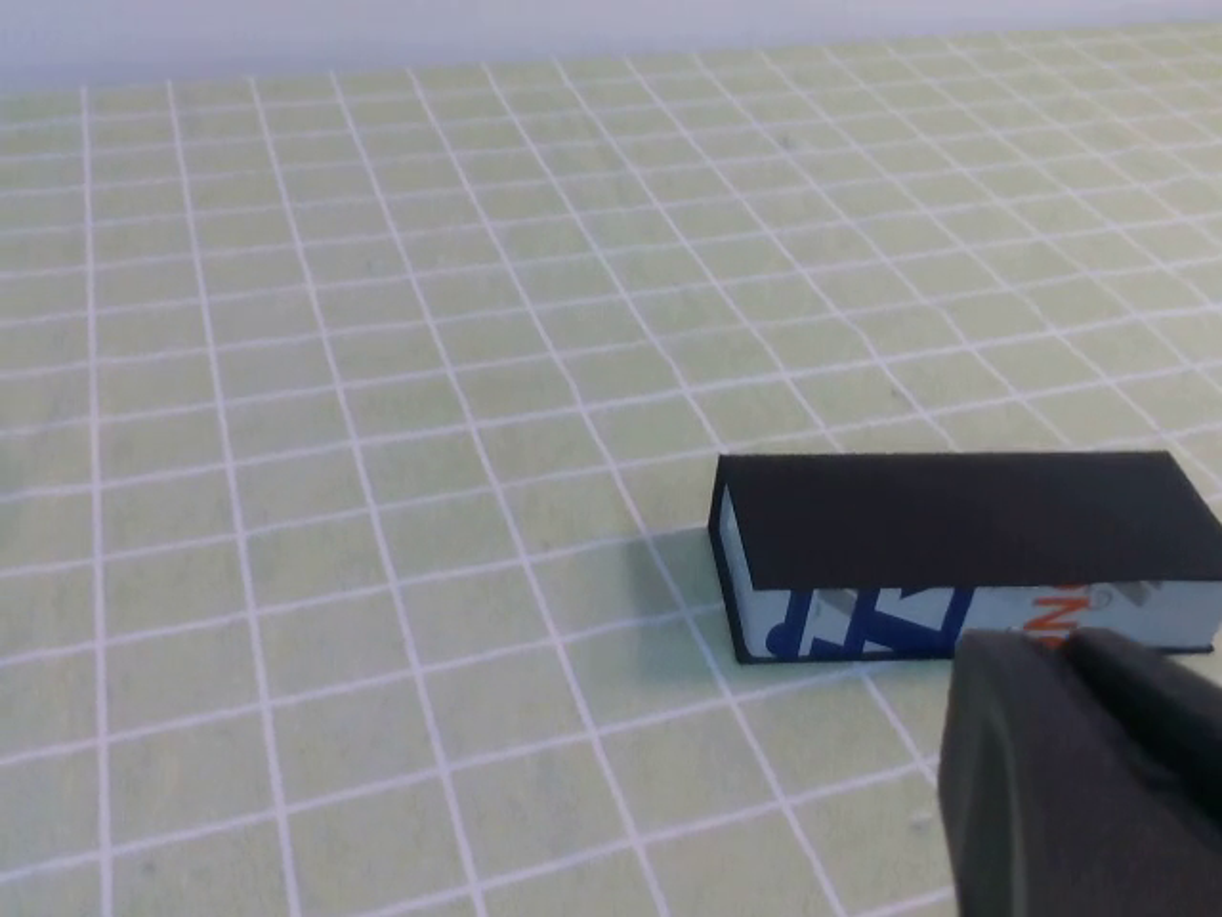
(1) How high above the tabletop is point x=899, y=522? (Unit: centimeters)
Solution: approximately 4.0 centimetres
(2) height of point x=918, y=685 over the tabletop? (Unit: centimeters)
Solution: approximately 0.0 centimetres
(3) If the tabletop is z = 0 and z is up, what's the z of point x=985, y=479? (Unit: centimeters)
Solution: approximately 4.3 centimetres
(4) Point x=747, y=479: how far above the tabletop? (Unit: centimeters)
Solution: approximately 3.8 centimetres
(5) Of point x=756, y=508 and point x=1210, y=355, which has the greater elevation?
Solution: point x=756, y=508
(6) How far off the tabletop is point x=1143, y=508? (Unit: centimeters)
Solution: approximately 4.0 centimetres
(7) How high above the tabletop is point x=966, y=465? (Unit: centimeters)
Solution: approximately 4.3 centimetres
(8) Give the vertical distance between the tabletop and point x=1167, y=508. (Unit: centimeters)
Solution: approximately 4.0 centimetres
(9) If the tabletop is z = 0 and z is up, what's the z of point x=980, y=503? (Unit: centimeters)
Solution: approximately 4.2 centimetres
